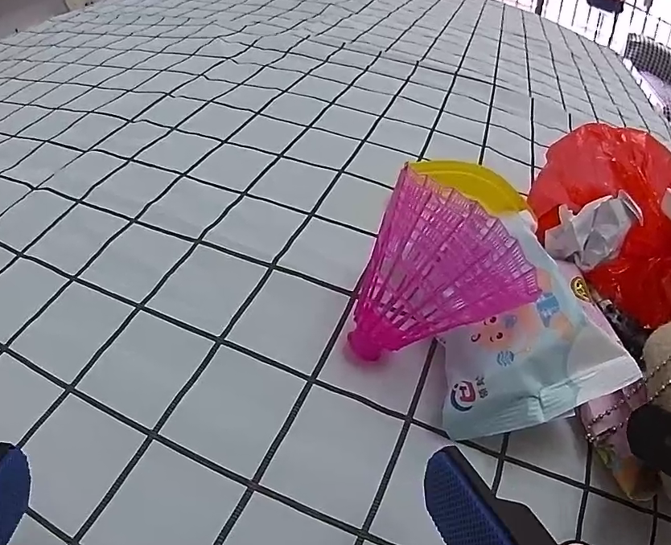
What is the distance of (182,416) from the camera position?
0.16m

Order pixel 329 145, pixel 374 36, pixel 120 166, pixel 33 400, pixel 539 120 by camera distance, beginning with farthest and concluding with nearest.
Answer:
pixel 374 36, pixel 539 120, pixel 329 145, pixel 120 166, pixel 33 400

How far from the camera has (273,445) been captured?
0.512ft

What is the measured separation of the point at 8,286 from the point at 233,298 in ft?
0.35

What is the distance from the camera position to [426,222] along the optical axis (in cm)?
15.2

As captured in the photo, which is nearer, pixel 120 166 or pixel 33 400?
pixel 33 400

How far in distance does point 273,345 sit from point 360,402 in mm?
41

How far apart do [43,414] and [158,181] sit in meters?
0.15

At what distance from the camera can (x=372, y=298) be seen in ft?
0.56

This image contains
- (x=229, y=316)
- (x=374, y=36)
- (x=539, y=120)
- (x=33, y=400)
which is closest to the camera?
(x=33, y=400)

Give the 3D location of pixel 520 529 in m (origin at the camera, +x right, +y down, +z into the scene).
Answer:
(0.037, 0.046, 0.079)

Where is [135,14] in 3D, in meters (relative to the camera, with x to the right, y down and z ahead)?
(-0.243, -0.349, 0.548)

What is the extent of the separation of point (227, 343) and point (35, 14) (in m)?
1.64

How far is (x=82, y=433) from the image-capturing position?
14.6 centimetres

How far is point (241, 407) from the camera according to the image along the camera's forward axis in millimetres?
165

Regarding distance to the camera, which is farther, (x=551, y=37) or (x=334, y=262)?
(x=551, y=37)

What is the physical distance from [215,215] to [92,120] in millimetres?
154

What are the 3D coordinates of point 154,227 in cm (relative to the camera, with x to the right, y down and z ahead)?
(-8.8, -2.3, 22.9)

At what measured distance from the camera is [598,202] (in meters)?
0.20

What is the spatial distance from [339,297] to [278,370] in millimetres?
47

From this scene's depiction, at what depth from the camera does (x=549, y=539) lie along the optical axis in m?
0.08

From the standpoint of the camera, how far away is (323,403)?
0.17 metres

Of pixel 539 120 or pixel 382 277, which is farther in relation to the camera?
pixel 539 120
